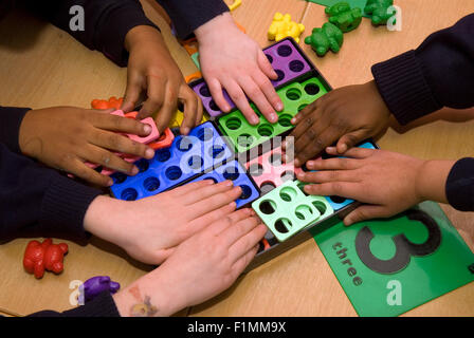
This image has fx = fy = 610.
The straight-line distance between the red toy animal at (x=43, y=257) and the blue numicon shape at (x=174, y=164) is 12.2 cm.
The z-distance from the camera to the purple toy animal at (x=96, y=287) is 44.8 cm.
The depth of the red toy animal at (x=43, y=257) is 45.7 cm.
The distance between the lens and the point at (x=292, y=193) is 47.9 cm.
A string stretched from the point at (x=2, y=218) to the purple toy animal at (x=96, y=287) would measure 8.8 cm.
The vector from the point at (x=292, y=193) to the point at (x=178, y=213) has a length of 9.0 cm.
